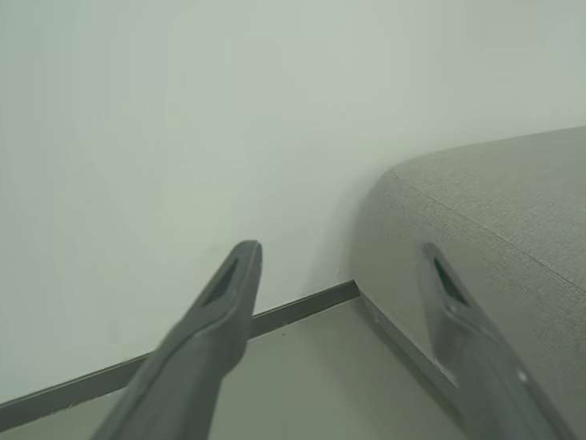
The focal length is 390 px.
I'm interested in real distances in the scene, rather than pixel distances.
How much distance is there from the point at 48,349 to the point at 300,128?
45.7cm

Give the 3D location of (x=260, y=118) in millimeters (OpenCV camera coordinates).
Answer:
(-42, -135, 532)

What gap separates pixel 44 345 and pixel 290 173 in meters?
0.408

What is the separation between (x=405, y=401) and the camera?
1.922ft

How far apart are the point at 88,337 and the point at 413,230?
1.559 feet

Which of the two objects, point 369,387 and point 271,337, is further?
point 271,337

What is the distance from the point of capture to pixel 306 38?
510 mm

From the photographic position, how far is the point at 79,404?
23.08 inches

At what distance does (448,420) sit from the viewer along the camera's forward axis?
55.3cm

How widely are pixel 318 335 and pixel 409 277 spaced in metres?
0.246

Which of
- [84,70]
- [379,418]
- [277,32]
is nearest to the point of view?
[84,70]

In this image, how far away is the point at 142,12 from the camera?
42.1cm

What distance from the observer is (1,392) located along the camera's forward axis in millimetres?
528

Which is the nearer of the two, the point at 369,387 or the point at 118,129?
the point at 118,129

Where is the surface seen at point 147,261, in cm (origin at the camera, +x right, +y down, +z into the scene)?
(-19.7, 5.7, 54.8)

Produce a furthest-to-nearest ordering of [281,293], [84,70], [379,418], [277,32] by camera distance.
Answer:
[281,293], [379,418], [277,32], [84,70]

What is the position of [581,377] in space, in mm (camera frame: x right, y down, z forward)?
(281, 154, 336)

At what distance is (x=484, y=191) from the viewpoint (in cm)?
48.7

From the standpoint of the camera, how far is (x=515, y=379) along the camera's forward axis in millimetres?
72

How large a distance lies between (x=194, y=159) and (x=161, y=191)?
58 millimetres

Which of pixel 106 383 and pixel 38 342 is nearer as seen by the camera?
pixel 38 342

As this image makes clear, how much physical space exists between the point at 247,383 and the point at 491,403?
603 mm

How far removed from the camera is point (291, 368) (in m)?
0.643
